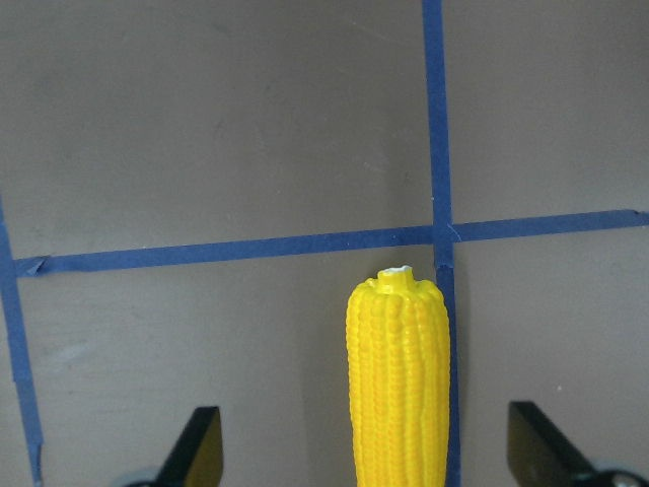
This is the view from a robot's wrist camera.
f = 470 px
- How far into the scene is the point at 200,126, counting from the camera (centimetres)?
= 24
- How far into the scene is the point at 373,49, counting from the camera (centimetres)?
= 24
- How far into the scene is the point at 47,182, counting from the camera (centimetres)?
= 25
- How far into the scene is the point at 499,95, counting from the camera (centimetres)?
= 24
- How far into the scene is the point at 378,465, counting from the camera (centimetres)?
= 23
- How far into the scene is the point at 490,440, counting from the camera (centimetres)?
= 27
